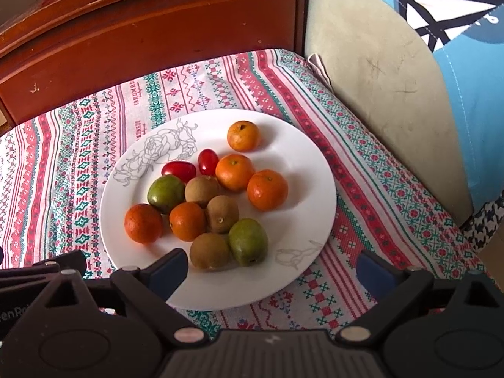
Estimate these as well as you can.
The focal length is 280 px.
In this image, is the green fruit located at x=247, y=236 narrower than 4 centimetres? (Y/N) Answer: Y
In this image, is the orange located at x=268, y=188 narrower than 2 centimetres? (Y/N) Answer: N
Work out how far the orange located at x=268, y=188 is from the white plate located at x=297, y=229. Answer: The vector from the orange located at x=268, y=188 to the white plate located at x=297, y=229 has a length of 3.9 centimetres.
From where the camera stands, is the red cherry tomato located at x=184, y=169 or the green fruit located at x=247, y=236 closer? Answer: For the red cherry tomato located at x=184, y=169 versus the green fruit located at x=247, y=236, closer to the camera is the green fruit.
